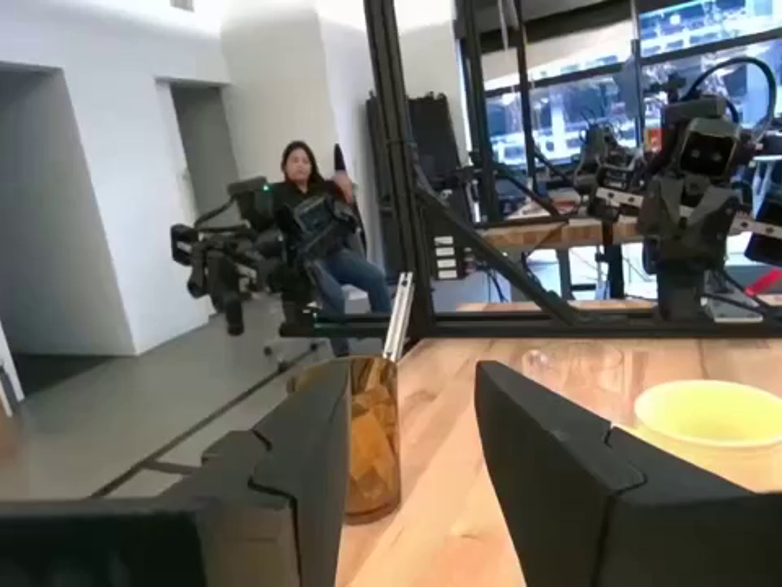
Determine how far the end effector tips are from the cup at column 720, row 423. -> around 33.6cm
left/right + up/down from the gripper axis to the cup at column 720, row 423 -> 22.1cm right, 14.9cm down
